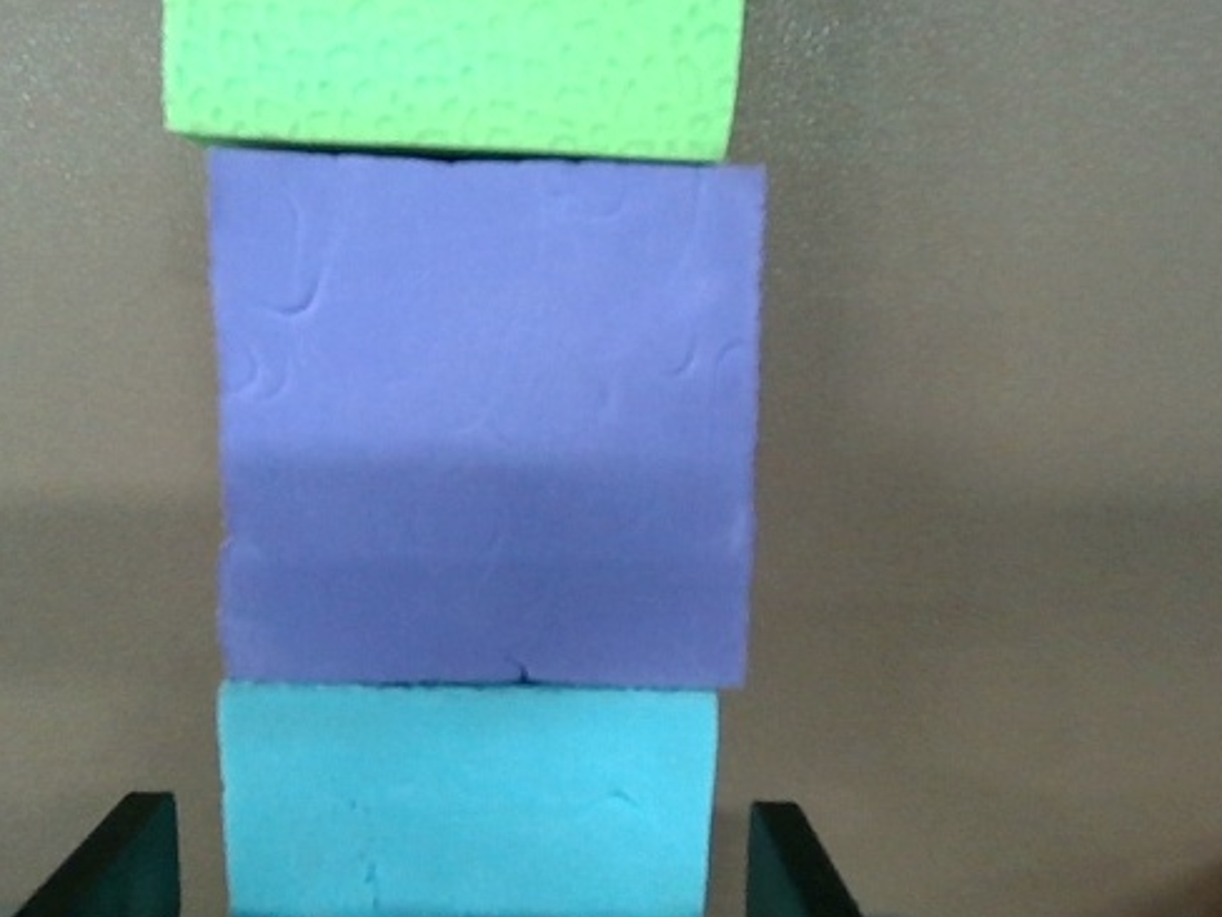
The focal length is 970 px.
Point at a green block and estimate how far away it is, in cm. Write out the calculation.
Position in the image: (456, 8)
Edge pixels: (165, 5), (743, 16)
Size in pixels = sqrt((743 - 165)^2 + (16 - 5)^2) = 578 px
Physical size ≈ 6.2 cm
Distance = focal length * physical size / size in pixels = 970 * 6.2 / 578 = 10.4 cm
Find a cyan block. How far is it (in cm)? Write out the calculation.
Position in the image: (462, 860)
Edge pixels: (229, 878), (707, 878)
Size in pixels = 707 - 229 = 478 px
Physical size ≈ 5.9 cm
Distance = focal length * physical size / size in pixels = 970 * 5.9 / 478 = 12.0 cm
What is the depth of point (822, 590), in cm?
16.8
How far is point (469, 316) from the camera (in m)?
0.108
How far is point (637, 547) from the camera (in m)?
0.111
